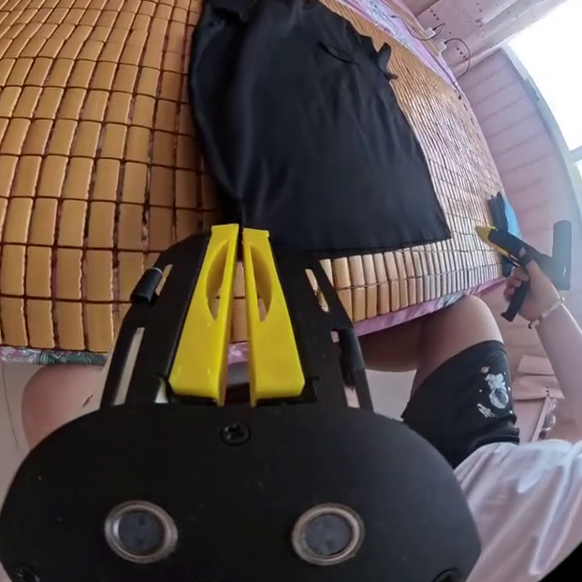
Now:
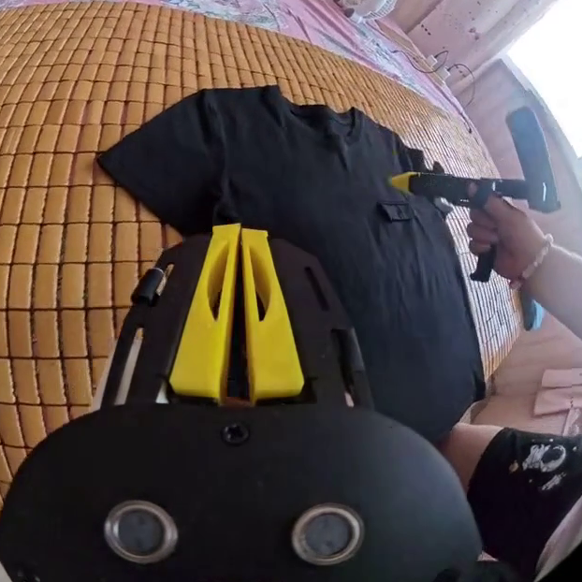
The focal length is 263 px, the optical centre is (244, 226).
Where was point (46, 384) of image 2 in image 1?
[40, 107]
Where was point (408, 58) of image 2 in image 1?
[406, 25]
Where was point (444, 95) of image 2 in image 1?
[438, 63]
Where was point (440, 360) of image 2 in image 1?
[407, 223]
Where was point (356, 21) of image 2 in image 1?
out of view
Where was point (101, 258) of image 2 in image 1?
[114, 43]
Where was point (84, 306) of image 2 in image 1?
[93, 64]
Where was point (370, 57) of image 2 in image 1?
[364, 10]
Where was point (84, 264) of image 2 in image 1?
[101, 45]
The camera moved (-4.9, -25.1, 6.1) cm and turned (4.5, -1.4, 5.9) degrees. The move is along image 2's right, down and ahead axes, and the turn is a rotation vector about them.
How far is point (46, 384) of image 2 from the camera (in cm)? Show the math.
In image 1: (40, 107)
Lens distortion: too large to triangulate
Estimated depth ≈ 18.8 cm
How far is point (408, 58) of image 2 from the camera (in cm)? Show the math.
In image 1: (406, 25)
Lens distortion: too large to triangulate
Estimated depth ≈ 110.3 cm
